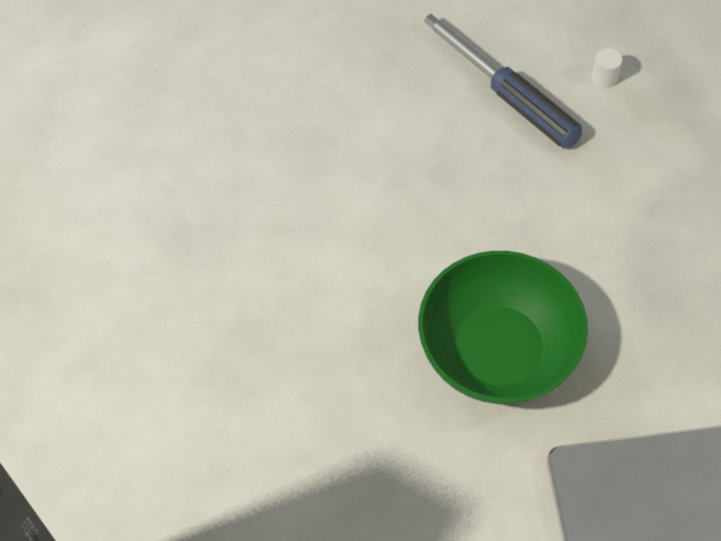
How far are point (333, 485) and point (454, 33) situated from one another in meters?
0.36

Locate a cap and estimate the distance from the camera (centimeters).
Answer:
[606,68], 97.6 centimeters

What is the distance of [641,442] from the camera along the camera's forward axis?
0.85 meters

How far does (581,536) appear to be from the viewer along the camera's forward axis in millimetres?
818

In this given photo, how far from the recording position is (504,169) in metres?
0.96

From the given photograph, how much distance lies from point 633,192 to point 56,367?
1.378ft

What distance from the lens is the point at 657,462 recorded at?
0.84 meters

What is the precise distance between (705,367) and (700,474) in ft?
0.27

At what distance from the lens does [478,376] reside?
2.888ft

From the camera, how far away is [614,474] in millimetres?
837

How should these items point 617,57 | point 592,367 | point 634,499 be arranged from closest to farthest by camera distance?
point 634,499 → point 592,367 → point 617,57

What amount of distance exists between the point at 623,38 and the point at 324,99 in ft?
0.77

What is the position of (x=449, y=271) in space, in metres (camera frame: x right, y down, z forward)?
(0.059, 0.001, 0.883)

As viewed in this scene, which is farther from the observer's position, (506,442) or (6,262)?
(6,262)

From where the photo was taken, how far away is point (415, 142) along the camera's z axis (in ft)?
3.20

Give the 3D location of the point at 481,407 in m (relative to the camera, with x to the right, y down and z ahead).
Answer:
(0.079, 0.089, 0.874)

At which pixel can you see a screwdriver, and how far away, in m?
[516, 91], 0.971 m

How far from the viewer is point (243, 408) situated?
2.875 ft

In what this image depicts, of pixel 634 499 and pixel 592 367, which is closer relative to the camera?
pixel 634 499
